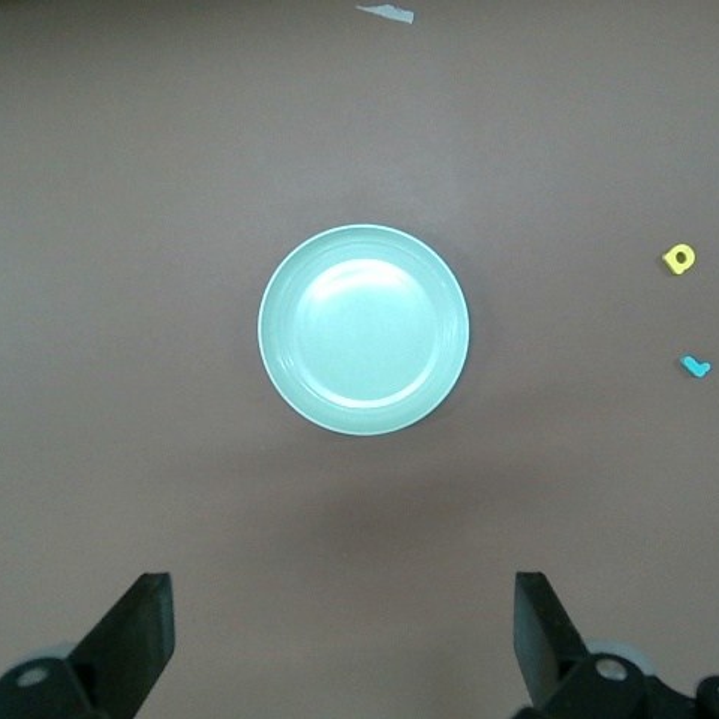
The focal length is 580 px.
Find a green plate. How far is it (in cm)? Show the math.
Position in the image: (363, 321)
Endpoints: (258, 329), (468, 329)
Size in the image = 468 − 258 = 210 px
Actual size ≈ 19.7 cm
Distance = focal length × actual size / size in the image = 580 × 19.7 / 210 = 54.4 cm
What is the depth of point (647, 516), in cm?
58.6
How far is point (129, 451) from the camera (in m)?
0.58
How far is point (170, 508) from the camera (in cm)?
58.9
